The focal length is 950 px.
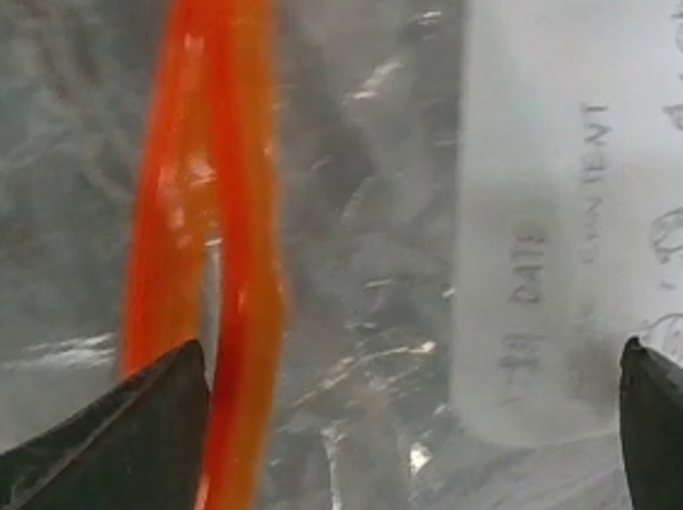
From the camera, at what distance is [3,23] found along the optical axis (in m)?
0.14

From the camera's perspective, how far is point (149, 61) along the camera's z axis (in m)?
0.15

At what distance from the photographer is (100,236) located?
0.516ft

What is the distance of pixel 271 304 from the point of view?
0.16 metres

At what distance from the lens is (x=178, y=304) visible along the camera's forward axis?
0.16 metres

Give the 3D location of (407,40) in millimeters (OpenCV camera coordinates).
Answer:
(11, -35, 156)

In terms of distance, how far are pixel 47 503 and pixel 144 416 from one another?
2.9 cm

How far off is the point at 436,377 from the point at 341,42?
0.07 m

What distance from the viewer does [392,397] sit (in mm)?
192

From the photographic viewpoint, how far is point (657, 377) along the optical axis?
126mm

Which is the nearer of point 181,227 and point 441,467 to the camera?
point 181,227

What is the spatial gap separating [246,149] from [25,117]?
33 millimetres

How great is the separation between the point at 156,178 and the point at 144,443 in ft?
0.17

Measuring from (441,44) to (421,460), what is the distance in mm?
91

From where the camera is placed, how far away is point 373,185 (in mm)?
168

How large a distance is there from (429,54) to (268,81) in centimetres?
2.7

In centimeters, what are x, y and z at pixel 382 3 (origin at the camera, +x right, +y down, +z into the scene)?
(0.7, -4.0, 15.2)

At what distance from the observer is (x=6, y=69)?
0.14 metres

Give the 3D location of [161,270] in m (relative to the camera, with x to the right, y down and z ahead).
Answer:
(-0.029, 0.003, 0.160)
